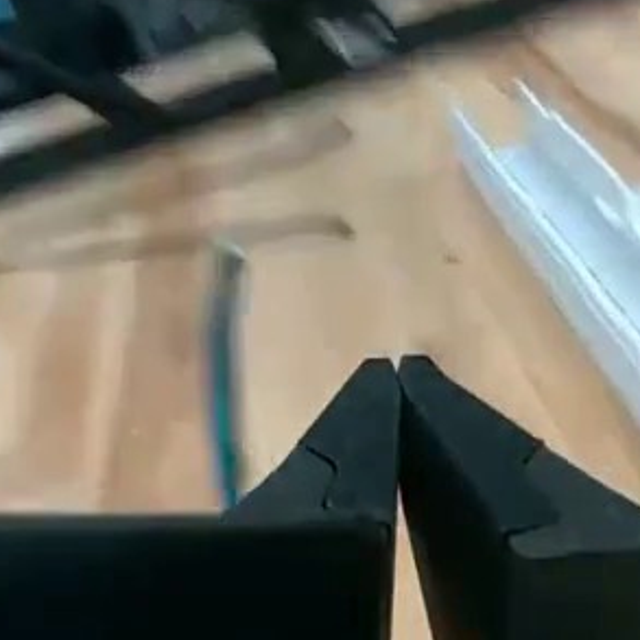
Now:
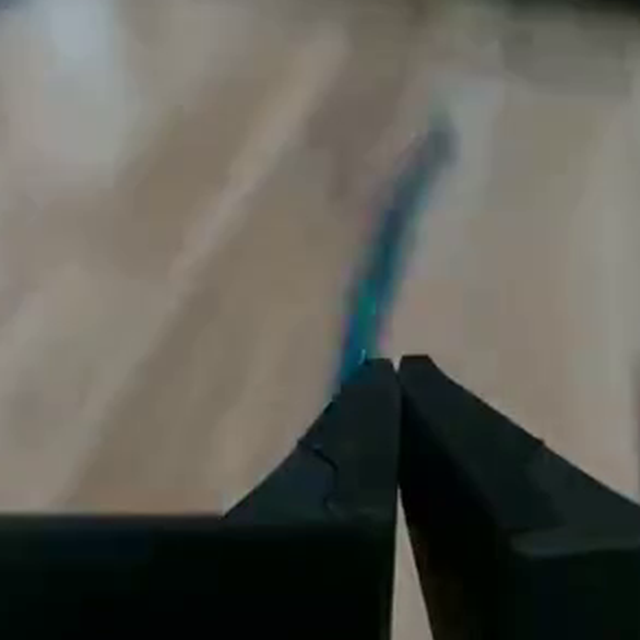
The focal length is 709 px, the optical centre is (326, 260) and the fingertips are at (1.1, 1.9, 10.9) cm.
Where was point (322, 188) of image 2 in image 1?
[160, 353]
